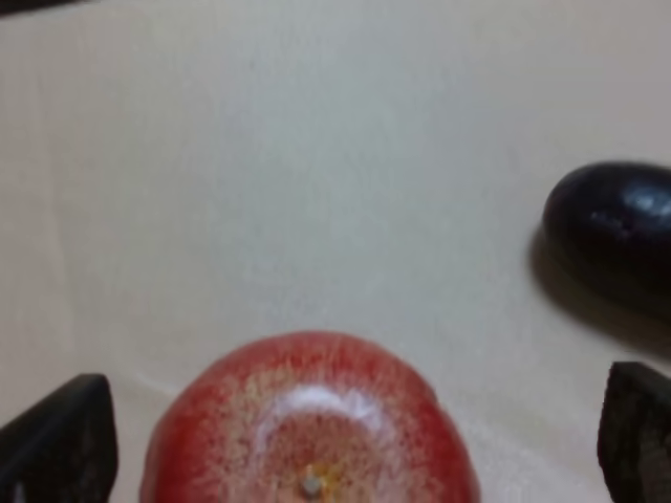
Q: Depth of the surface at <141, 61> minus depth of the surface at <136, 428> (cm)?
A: 6.4 cm, approximately.
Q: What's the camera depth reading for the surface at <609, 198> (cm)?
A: Looks like 18.6 cm.
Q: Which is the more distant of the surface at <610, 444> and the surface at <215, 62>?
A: The surface at <215, 62>, I'd say.
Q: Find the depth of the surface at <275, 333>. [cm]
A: About 20.2 cm.
